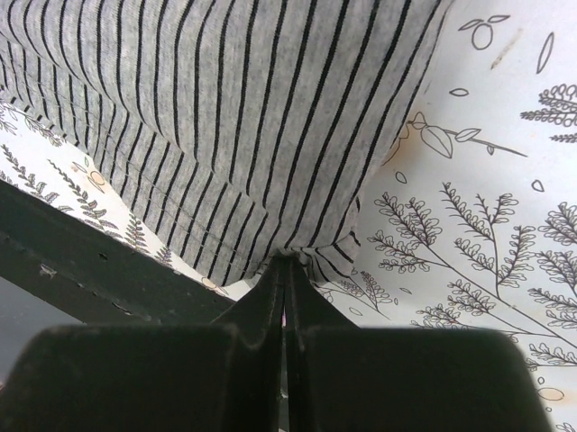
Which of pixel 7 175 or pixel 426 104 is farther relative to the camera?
pixel 7 175

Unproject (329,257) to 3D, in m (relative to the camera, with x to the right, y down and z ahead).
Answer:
(0.015, 0.014, 0.131)

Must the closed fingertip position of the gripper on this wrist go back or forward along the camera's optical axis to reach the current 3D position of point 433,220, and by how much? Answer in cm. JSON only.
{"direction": "back", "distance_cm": 3.2}

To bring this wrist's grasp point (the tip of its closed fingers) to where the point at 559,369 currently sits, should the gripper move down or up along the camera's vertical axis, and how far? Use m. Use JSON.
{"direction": "down", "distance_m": 0.039}

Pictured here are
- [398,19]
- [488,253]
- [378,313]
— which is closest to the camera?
[398,19]

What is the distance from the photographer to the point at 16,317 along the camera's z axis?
324mm

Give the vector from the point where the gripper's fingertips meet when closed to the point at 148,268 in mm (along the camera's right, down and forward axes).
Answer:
(-76, 8, 46)

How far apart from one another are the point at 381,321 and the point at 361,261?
3.6cm

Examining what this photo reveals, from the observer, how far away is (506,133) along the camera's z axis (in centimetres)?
9.4

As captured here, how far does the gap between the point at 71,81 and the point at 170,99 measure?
4.8 cm

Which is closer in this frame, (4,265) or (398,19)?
(398,19)

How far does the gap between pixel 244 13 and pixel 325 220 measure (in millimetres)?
66

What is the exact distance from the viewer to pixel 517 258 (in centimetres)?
11.5

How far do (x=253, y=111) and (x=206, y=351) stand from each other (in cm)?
8.9

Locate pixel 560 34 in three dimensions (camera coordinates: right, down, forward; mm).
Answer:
(61, -42, 79)

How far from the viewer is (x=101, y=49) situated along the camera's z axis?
11.7 cm

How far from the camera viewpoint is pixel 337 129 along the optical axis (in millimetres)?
103

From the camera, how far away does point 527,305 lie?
125 millimetres

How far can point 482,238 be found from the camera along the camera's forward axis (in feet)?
0.377

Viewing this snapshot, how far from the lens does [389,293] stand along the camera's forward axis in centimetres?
14.4

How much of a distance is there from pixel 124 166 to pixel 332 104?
9.6cm

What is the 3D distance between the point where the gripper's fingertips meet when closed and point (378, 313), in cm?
4.6

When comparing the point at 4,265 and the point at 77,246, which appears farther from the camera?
the point at 4,265

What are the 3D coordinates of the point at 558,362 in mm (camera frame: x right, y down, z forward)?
(104, 55, 135)

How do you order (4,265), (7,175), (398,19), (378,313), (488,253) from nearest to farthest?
(398,19)
(488,253)
(378,313)
(7,175)
(4,265)

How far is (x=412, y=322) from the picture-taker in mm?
150

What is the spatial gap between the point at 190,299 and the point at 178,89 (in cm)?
12.3
